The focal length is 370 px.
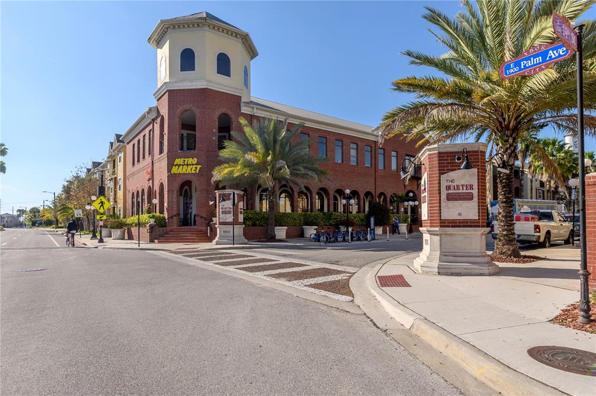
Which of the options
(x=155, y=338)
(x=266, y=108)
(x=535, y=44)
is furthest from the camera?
(x=266, y=108)

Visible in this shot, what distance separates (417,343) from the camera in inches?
185

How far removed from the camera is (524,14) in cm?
1102

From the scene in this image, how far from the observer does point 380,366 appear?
3.99 m

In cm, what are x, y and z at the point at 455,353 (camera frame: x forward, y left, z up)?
(422, -178, -175)

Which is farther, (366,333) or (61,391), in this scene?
(366,333)

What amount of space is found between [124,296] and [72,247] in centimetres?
1951

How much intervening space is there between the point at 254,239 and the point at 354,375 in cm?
2289

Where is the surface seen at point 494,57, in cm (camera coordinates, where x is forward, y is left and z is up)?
(1154, -606, 433)

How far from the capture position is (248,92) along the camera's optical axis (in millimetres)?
31562

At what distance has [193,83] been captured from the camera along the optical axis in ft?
89.7

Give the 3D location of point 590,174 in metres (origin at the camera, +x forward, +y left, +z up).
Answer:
(6.21, -4.86, 0.39)

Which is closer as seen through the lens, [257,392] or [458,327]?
[257,392]

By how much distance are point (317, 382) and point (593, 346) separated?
319 centimetres

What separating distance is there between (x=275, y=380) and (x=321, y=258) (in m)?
10.3

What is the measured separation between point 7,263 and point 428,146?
1500 centimetres

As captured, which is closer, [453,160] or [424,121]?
[453,160]

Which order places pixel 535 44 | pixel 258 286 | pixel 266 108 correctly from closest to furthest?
pixel 258 286
pixel 535 44
pixel 266 108

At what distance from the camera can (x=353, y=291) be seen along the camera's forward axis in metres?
7.82

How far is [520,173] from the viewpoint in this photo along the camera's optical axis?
4988cm

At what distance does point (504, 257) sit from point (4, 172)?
68.7m

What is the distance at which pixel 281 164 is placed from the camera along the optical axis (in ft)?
71.6

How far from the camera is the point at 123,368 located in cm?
386
